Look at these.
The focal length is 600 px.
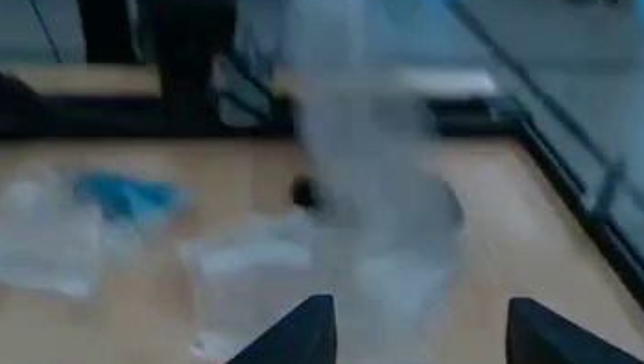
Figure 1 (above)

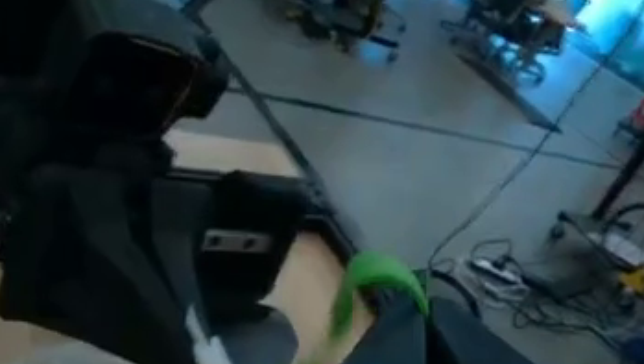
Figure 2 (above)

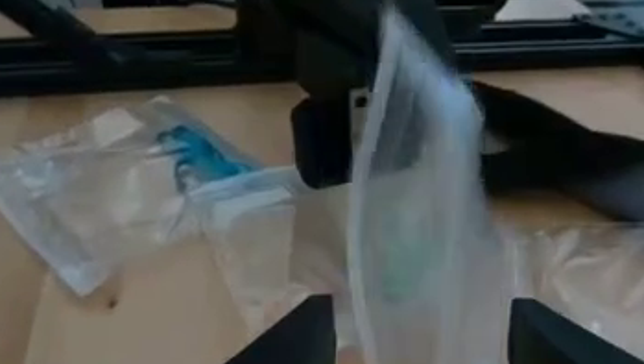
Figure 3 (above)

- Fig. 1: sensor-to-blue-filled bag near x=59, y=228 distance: 50 cm
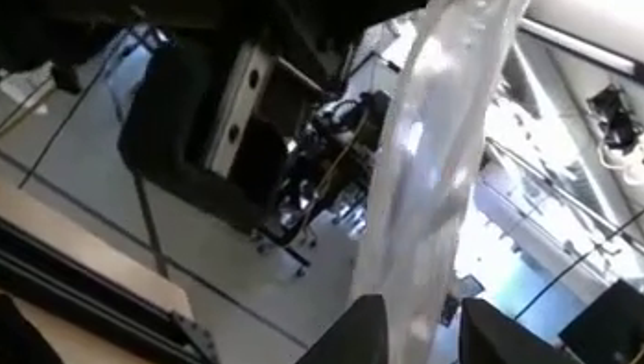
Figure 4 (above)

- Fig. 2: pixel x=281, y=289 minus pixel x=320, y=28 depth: -375 cm
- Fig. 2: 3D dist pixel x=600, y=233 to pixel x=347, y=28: 235 cm
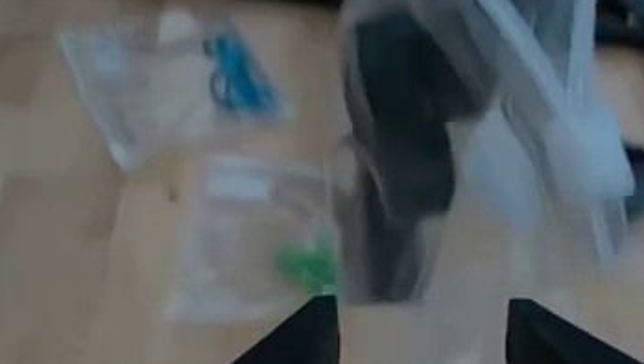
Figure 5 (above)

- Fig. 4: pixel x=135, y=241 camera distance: 286 cm
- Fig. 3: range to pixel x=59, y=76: 50 cm
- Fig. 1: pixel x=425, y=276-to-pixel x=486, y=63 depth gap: 235 cm
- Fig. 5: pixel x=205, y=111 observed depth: 52 cm
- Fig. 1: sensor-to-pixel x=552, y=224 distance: 54 cm
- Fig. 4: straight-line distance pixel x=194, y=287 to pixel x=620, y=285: 202 cm
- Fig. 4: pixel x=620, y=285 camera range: 272 cm
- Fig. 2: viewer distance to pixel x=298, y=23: 430 cm
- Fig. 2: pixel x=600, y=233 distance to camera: 270 cm
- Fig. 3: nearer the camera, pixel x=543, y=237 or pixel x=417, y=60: pixel x=417, y=60
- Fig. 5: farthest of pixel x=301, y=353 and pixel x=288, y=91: pixel x=288, y=91
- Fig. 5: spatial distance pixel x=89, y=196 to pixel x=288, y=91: 19 cm
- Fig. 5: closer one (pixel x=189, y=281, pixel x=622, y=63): pixel x=189, y=281
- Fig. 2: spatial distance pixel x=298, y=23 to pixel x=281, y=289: 393 cm
